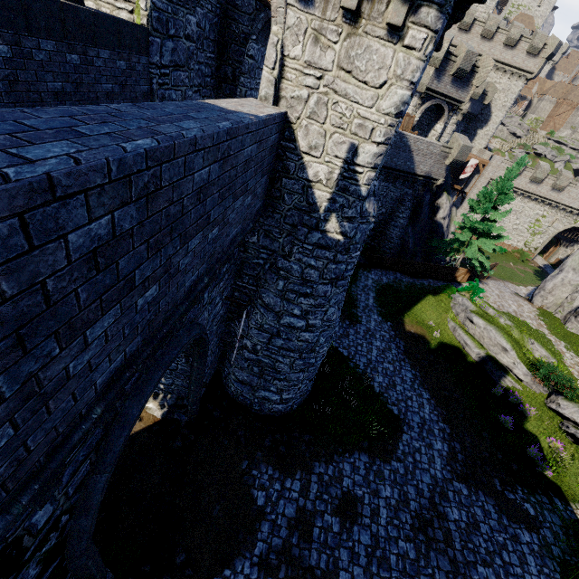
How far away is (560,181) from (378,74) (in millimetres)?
45588

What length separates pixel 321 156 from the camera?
25.3 feet

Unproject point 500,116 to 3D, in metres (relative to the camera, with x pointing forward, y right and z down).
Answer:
(40.19, 29.32, -24.05)

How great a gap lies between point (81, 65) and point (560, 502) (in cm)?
2246

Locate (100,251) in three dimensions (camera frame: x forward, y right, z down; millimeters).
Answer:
(2361, -1539, -306)

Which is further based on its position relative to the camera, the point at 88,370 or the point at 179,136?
the point at 179,136

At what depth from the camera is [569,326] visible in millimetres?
21578

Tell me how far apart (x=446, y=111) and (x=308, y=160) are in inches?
1049

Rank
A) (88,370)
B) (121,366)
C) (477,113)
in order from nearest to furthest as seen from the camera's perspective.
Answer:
1. (88,370)
2. (121,366)
3. (477,113)

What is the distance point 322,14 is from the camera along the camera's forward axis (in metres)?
6.19

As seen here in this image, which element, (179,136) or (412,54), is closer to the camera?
(179,136)

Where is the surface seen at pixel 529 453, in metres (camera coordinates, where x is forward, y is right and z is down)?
(14.71, 12.21, 8.34)

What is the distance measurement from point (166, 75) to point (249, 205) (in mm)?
4752

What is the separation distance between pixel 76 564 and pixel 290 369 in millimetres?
7656

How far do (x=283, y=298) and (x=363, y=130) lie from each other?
5500mm

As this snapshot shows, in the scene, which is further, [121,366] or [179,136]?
[121,366]

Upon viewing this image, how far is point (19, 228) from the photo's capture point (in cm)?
164

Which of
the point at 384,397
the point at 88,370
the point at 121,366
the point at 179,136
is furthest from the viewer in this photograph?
the point at 384,397

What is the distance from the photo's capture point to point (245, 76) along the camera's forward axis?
13.6 metres

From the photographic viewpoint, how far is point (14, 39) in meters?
4.38

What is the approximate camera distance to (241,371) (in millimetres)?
12219

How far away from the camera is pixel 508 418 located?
15641 millimetres

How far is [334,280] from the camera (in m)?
9.70
